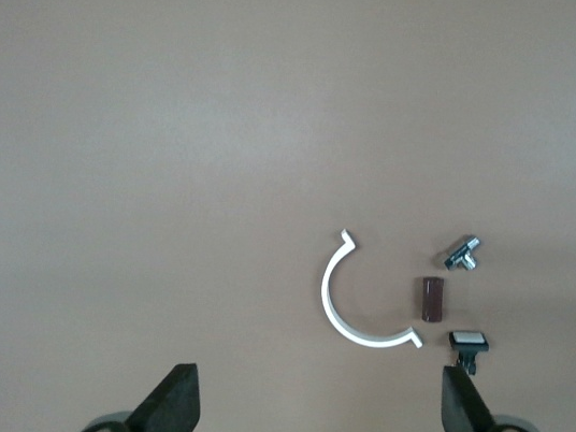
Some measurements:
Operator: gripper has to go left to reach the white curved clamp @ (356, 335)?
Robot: No.
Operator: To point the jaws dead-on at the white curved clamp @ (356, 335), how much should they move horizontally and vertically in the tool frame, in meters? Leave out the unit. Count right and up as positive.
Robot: (0.024, -0.126)
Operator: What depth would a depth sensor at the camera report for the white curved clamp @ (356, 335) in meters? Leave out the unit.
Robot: 0.605
